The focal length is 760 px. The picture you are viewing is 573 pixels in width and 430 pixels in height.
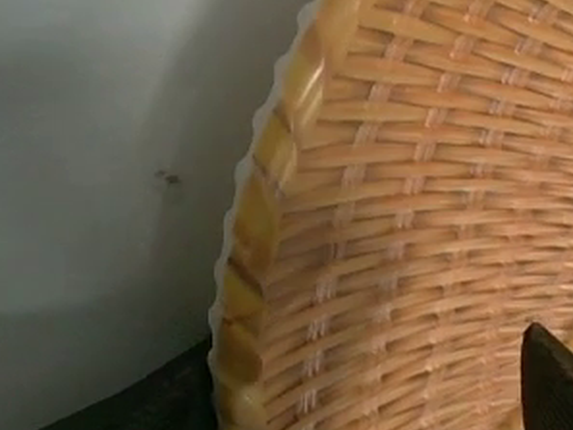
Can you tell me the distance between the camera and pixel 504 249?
190 mm

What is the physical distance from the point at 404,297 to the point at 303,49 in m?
0.074

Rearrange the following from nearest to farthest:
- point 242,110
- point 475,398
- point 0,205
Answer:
point 0,205 < point 242,110 < point 475,398

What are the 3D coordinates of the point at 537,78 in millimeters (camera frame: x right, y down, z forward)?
(58, -32, 171)

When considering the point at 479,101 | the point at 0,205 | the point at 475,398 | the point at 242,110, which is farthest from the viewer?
the point at 475,398

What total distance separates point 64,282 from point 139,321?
0.017 m

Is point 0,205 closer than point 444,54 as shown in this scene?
Yes

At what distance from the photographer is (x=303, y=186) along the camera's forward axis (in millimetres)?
130

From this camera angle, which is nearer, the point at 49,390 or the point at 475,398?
the point at 49,390

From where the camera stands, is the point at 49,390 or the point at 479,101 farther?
the point at 479,101

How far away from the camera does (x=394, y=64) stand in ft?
0.445

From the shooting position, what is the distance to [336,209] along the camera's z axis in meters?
0.140

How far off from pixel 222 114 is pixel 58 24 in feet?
0.104

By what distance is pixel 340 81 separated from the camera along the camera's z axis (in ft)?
0.418

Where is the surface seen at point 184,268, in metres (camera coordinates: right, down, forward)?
(-0.017, 0.010, 0.137)

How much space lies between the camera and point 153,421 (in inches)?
3.90

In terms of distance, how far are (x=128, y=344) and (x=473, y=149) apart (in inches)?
3.25

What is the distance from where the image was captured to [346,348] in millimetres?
158

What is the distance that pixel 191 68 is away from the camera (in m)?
0.122

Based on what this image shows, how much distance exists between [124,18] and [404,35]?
0.049m

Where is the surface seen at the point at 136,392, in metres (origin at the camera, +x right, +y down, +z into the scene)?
(-0.021, 0.025, 0.109)

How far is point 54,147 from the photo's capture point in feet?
0.367

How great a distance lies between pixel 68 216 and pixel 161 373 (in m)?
0.027
